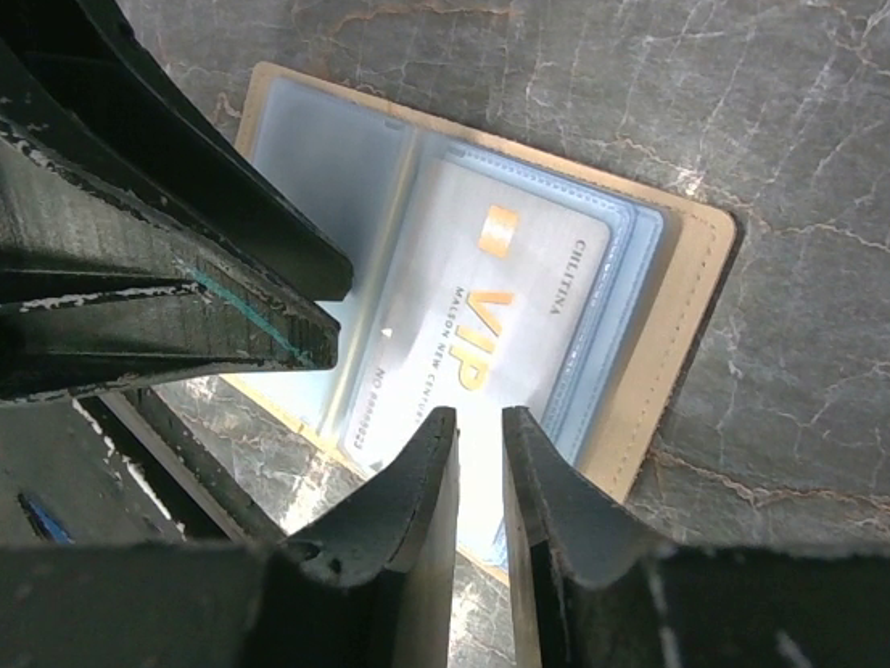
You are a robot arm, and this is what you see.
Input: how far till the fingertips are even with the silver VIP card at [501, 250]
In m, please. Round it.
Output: Around 0.04 metres.
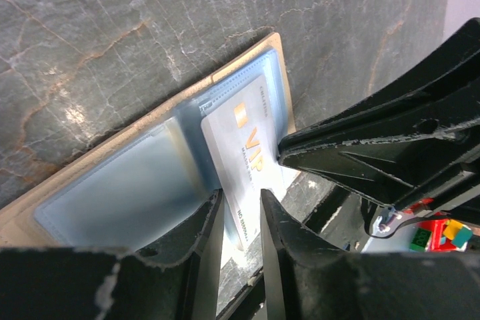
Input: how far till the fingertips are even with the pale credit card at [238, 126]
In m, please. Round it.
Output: Around 0.03 metres.
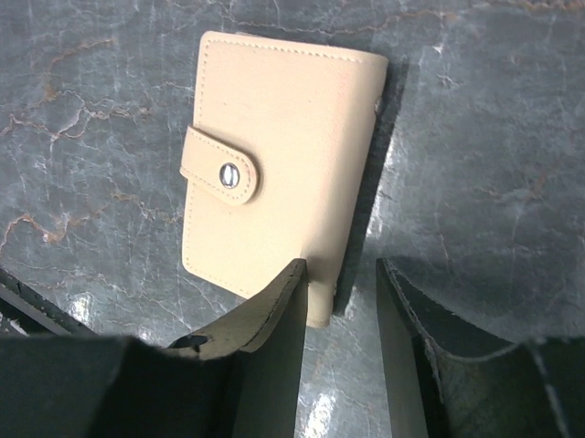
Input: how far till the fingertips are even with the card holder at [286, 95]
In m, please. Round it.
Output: Around 0.04 metres.
